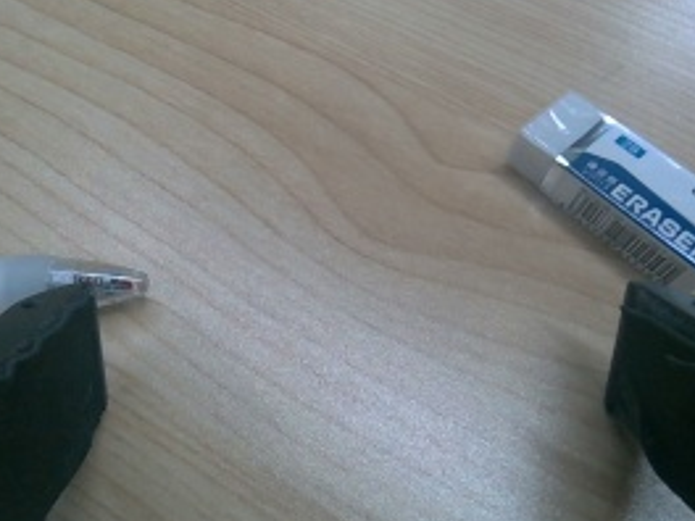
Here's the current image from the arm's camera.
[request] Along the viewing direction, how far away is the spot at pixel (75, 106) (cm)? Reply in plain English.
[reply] The spot at pixel (75, 106) sits about 12.9 cm away.
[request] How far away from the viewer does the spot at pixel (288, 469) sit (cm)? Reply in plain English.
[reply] 9.4 cm or so.
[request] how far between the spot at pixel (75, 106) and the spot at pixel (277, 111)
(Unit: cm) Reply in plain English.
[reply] About 4.7 cm.
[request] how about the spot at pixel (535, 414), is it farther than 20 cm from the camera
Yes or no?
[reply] no
